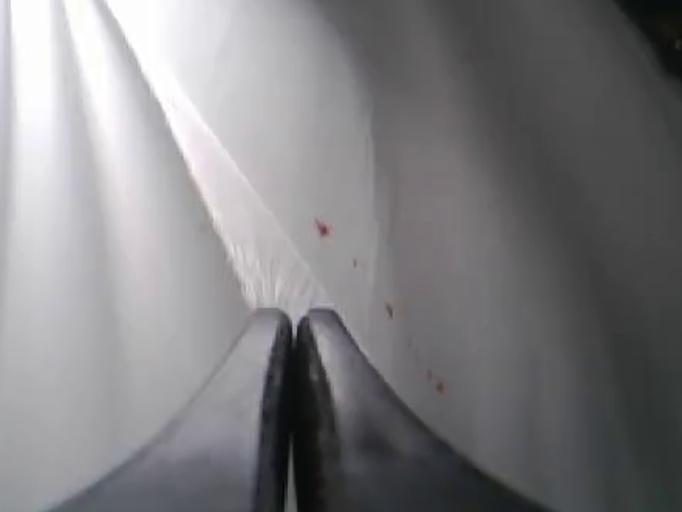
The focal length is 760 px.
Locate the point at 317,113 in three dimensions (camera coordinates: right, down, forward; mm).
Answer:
(-29, -179, 951)

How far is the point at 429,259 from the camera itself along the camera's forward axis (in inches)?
38.13

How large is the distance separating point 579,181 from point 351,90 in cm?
30.9

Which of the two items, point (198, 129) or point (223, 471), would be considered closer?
point (223, 471)

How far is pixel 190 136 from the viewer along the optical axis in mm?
909

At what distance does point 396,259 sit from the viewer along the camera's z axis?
3.166 feet

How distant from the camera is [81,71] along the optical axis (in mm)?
903

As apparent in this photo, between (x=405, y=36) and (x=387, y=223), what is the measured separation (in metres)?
0.25

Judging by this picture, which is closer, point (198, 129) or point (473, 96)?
point (198, 129)

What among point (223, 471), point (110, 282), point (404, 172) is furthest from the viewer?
point (404, 172)

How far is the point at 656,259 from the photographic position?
3.253 ft

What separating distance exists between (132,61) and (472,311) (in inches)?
20.58

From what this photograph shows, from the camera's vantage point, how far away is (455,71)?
3.239 feet

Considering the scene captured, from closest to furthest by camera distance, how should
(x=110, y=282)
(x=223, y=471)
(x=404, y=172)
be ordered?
(x=223, y=471), (x=110, y=282), (x=404, y=172)

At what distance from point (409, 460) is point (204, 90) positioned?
901 millimetres

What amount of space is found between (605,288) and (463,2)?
404mm

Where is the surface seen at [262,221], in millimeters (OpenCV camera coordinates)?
(-96, -41, 922)

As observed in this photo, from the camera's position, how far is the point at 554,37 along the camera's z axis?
0.99m

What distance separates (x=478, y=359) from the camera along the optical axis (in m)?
0.97

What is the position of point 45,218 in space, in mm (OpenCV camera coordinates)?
(-355, -44, 896)

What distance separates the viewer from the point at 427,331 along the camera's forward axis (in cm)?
96.8

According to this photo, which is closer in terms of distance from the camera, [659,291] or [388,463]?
[388,463]

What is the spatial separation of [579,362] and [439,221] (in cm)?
23.9
